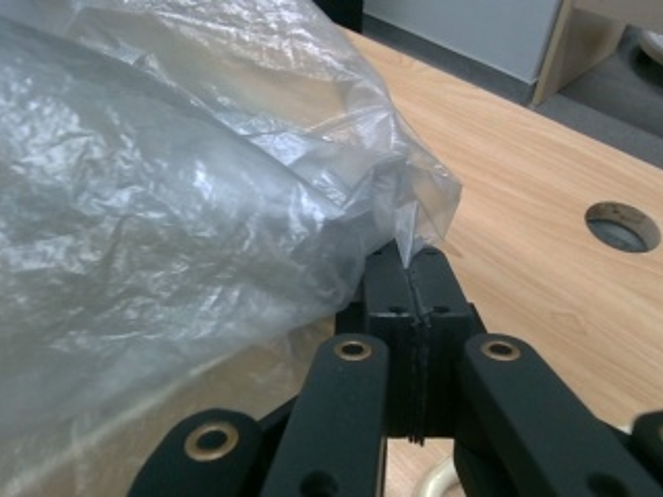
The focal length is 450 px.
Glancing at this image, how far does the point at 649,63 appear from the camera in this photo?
161.1 centimetres

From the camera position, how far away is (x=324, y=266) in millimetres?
95

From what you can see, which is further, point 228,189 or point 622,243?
point 622,243

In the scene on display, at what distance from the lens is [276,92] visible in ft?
0.420

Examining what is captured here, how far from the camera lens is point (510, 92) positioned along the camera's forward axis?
1468mm

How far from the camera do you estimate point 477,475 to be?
65mm

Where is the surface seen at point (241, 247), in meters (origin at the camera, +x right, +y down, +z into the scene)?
(-0.018, 0.000, 0.094)

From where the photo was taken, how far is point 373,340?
0.073m

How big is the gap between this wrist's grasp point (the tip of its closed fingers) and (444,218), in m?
0.025

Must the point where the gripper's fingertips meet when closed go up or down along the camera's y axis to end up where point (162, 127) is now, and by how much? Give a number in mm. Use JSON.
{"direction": "up", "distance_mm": 34}

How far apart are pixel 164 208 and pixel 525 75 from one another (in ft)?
5.234

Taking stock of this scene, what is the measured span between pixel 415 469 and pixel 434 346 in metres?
0.152

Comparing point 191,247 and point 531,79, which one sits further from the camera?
point 531,79

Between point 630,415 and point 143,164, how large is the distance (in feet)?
0.797

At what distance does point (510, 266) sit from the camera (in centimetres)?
27.9

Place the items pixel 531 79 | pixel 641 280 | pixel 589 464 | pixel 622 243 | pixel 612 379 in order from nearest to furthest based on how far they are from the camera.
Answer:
pixel 589 464
pixel 612 379
pixel 641 280
pixel 622 243
pixel 531 79

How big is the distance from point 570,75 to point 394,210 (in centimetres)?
172.8

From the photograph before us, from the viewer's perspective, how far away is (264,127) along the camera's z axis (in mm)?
120

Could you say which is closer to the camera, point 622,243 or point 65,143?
point 65,143

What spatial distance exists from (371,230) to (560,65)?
1.609 metres

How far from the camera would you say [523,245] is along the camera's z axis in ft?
0.951

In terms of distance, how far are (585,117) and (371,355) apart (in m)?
1.631

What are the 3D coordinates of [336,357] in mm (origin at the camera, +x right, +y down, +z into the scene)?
(1, 17, 69)

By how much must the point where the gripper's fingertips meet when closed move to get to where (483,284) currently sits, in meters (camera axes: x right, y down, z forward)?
(0.077, 0.016, 0.158)

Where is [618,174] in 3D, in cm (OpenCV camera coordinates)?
(22.2, -5.7, 33.4)

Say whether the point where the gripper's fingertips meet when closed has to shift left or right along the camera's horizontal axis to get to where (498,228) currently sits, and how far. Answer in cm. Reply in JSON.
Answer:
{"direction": "right", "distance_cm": 9.8}

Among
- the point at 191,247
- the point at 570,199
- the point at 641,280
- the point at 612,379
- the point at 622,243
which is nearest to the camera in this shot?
the point at 191,247
